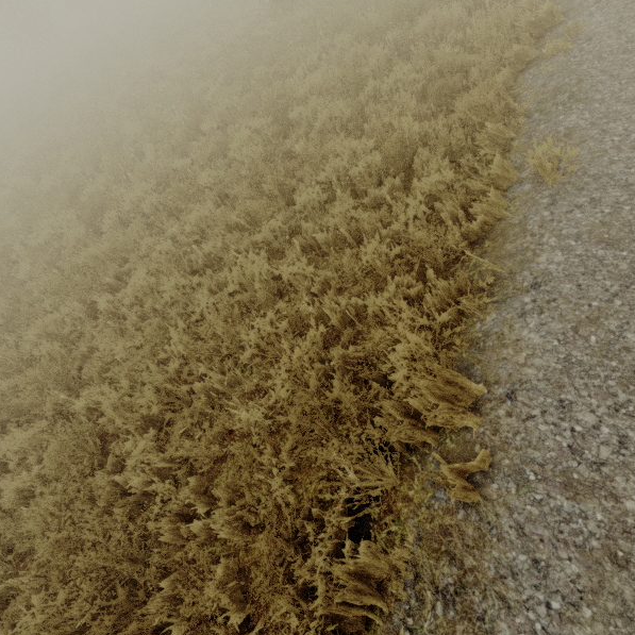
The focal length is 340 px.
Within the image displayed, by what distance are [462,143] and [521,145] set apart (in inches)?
30.7

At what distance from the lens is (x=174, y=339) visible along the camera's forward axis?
4040 millimetres

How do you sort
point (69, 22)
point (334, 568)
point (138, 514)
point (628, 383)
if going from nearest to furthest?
point (628, 383) → point (334, 568) → point (138, 514) → point (69, 22)

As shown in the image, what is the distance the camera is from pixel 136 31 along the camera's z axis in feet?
69.7

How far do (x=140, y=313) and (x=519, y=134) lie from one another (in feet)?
18.7

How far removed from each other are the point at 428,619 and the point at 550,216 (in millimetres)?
3357

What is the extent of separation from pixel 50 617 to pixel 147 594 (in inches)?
40.4

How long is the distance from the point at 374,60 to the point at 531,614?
759 centimetres

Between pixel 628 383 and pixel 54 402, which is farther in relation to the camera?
pixel 54 402

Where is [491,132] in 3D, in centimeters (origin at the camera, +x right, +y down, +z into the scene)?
(222, -235, 429)

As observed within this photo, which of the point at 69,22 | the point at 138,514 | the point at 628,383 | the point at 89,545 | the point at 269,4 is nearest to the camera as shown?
the point at 628,383

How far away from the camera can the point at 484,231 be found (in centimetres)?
369

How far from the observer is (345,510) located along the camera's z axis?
2907 mm

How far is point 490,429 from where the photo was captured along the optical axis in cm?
247

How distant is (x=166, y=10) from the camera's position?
20068mm

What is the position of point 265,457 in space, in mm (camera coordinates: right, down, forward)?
(-479, 1298, 3158)

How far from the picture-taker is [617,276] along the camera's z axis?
263 centimetres

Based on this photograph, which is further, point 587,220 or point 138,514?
point 138,514

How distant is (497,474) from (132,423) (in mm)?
3709

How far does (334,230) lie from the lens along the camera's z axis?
446 centimetres

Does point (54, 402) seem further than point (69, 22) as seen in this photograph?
No

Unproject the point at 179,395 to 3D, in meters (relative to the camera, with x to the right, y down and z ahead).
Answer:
(-1.67, 0.94, 4.14)

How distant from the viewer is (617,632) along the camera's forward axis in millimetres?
1717
